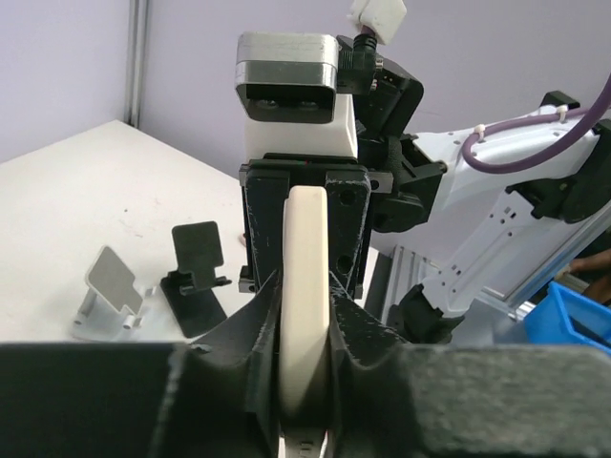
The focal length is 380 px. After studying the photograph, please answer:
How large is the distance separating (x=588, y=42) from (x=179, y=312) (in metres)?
0.750

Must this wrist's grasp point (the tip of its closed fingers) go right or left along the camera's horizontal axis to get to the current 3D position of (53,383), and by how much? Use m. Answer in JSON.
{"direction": "left", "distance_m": 0.021}

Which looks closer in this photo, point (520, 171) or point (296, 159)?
point (296, 159)

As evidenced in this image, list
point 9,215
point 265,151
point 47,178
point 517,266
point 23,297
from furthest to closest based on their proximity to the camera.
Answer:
point 517,266
point 47,178
point 9,215
point 23,297
point 265,151

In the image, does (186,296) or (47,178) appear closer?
(186,296)

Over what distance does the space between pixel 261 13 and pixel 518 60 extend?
47.9 cm

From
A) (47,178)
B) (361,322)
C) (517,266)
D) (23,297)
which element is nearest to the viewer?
(361,322)

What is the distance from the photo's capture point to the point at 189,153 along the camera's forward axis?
0.945 m

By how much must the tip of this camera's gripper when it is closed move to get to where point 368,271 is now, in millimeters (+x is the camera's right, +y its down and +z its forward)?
(133, 61, 654)

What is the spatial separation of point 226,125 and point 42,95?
35.6cm

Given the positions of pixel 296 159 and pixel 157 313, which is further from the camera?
pixel 157 313

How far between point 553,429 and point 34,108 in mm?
868

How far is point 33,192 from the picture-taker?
637mm

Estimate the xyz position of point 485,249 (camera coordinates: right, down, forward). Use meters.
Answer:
(0.231, 0.019, 0.484)

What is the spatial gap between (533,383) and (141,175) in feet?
2.744

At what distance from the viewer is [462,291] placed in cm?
51.1

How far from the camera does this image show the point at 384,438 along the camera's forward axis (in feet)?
0.142

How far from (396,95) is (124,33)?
0.789 meters

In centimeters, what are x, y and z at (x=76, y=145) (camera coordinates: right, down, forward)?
(-48.1, -18.6, 77.2)

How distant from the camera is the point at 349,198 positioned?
178 mm

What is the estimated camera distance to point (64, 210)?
631 millimetres

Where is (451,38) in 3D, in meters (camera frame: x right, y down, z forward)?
(0.241, -0.330, 0.623)

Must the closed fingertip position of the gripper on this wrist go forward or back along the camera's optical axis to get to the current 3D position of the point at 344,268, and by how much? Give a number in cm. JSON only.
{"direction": "forward", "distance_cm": 3.9}

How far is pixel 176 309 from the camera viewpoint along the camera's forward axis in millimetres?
557

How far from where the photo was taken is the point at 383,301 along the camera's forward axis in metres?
0.751

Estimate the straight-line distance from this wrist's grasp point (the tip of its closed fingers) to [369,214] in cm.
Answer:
6.2

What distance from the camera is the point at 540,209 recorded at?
16.72 inches
